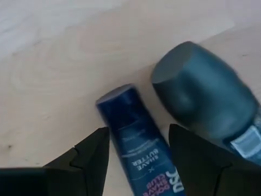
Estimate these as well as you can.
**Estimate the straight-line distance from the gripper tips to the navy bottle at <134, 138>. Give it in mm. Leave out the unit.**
6

